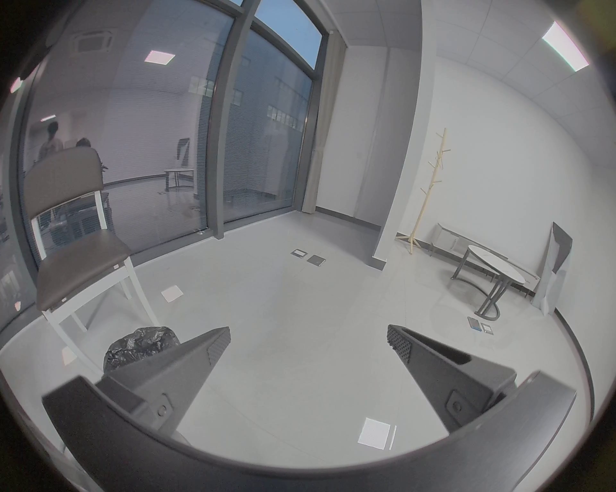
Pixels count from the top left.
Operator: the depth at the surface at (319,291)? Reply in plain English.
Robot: Close to 3 ft.
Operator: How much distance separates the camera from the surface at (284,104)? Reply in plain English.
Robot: Close to 5 ft.
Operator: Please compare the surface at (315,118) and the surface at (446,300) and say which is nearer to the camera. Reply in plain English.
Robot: The surface at (446,300) is nearer.
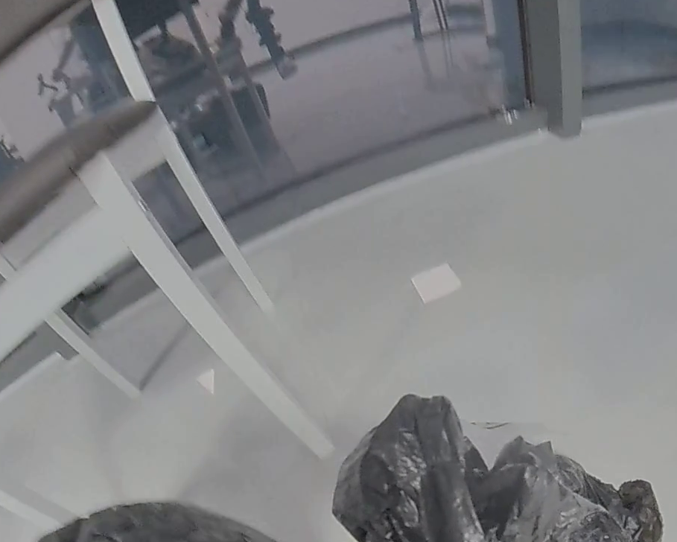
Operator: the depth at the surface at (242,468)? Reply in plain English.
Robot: Close to 2 ft.
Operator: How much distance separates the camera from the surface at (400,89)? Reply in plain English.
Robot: Close to 3 ft.
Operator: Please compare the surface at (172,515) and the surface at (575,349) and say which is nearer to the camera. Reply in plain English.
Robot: The surface at (172,515) is nearer.
